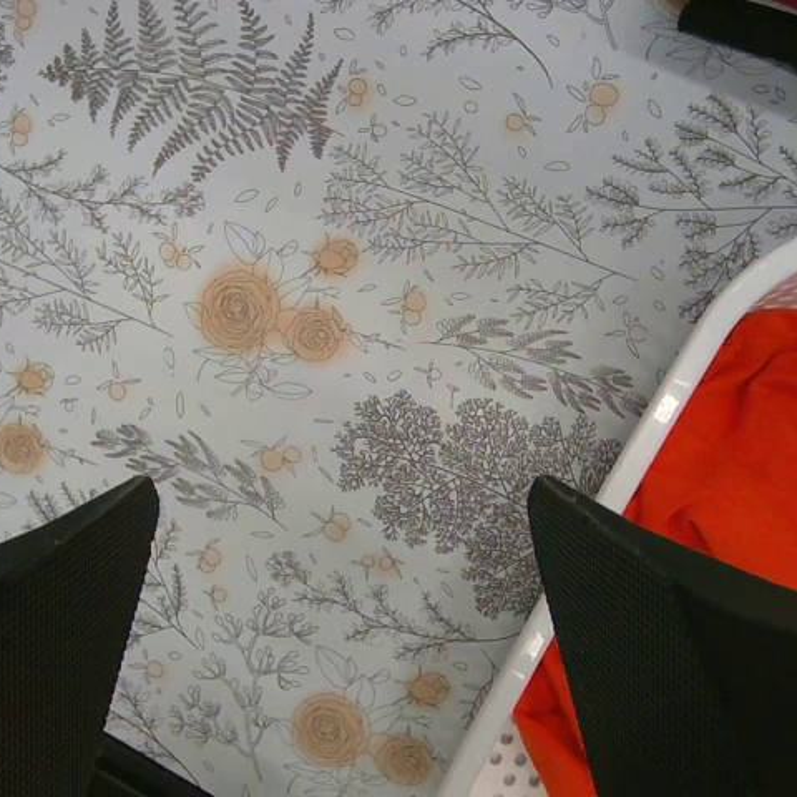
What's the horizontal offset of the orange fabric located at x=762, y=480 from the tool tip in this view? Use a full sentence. The lateral move that lines the hand up with the orange fabric located at x=762, y=480 is 6.9 inches to the right.
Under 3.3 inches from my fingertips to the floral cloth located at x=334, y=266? Nope
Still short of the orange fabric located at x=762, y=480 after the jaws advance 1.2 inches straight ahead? Yep
